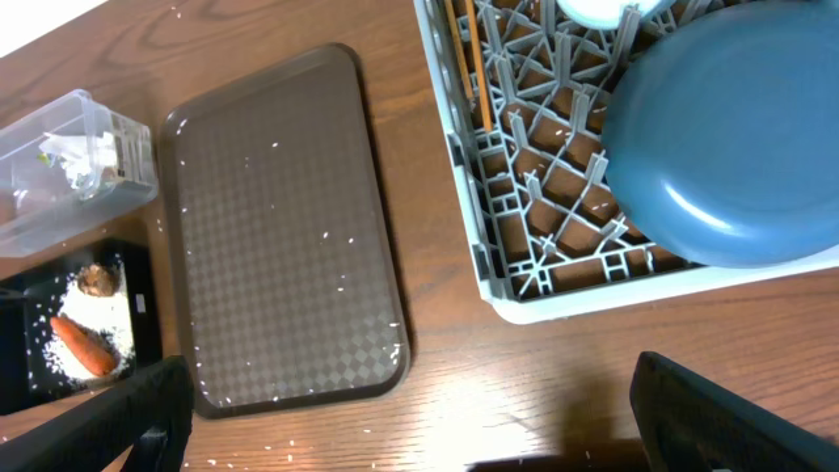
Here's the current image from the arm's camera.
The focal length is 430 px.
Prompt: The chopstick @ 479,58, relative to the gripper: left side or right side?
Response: right

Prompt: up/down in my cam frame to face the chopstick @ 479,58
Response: up

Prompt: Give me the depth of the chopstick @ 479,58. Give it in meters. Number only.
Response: 0.427

